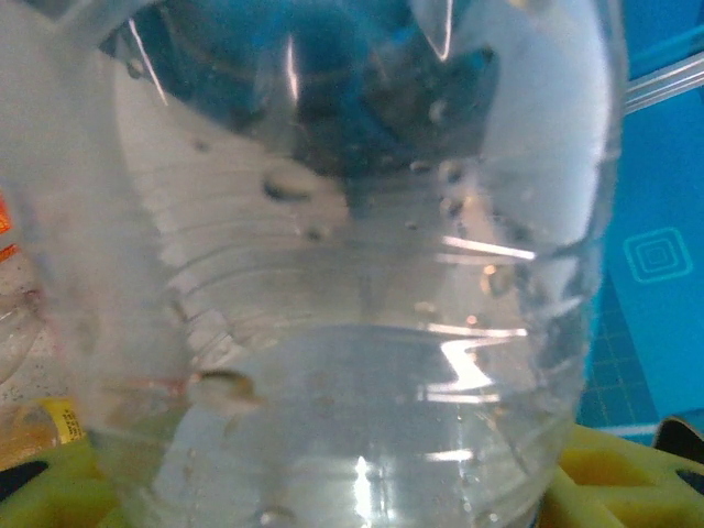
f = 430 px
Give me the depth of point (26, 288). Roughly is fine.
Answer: Roughly 33 centimetres from the viewpoint.
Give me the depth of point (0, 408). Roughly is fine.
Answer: Roughly 28 centimetres from the viewpoint.
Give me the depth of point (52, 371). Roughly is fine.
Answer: Roughly 33 centimetres from the viewpoint.
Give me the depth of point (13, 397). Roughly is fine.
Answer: Roughly 30 centimetres from the viewpoint.
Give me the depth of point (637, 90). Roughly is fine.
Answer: Roughly 67 centimetres from the viewpoint.
